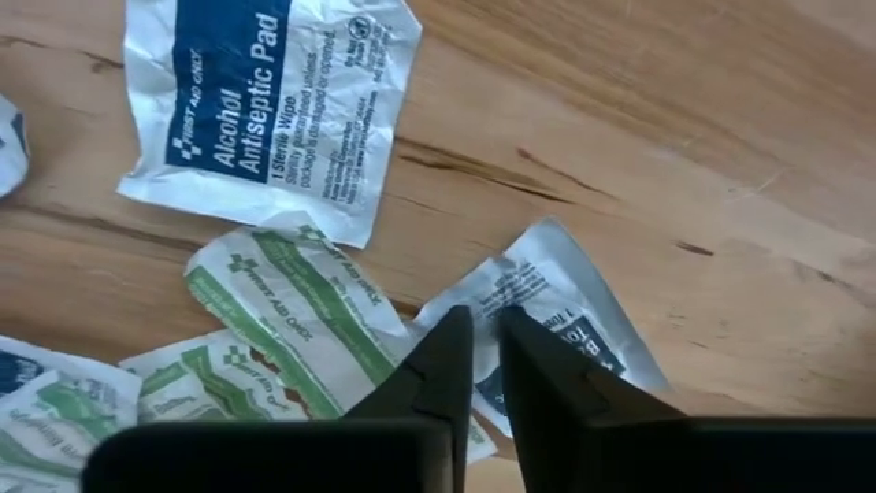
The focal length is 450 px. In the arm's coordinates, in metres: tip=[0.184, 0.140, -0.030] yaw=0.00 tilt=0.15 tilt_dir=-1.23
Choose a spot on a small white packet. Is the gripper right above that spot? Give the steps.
Small white packet: at (14, 141)
Where the gripper would land: (489, 322)
Offset right in the image ≈ -0.083 m
Offset up in the image ≈ 0.049 m
Image right, in the arm's axes = (cos(yaw), sin(yaw)) = (cos(0.00), sin(0.00)) = (1.000, 0.000)
Image up, in the arm's axes = (-sin(yaw), cos(yaw)) = (0.000, 1.000)
Move = offset right × image right + offset up × image up = -0.083 × (1.000, 0.000) + 0.049 × (0.000, 1.000) = (-0.083, 0.049) m
Goal = tip + move = (0.184, 0.140) + (-0.083, 0.049) = (0.101, 0.189) m
Distance to move = √((-0.083)² + 0.049²) = 0.096 m
Lined up (within 0.02 m)? 0.096 ≥ 0.02, so no
